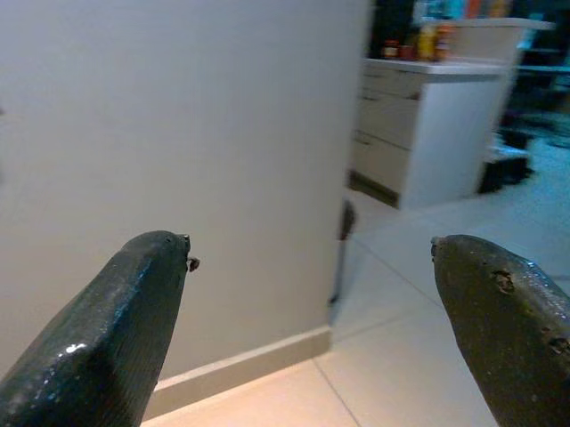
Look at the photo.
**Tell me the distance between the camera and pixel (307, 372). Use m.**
The z-distance from the camera to pixel (307, 372) is 1.014 meters.

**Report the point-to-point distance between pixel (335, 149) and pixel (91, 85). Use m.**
Taking depth into account, pixel (335, 149) and pixel (91, 85) are 0.489 meters apart.

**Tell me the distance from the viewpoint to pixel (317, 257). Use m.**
Relative to the camera, pixel (317, 257) sits at a depth of 0.923 meters.

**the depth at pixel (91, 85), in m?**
Pixel (91, 85) has a depth from the camera of 0.543 meters.

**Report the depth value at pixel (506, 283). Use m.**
The scene depth at pixel (506, 283) is 0.073 meters.

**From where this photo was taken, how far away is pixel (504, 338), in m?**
The picture puts pixel (504, 338) at a depth of 0.072 meters.

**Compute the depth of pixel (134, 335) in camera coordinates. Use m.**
Measured from the camera, pixel (134, 335) is 0.066 meters away.

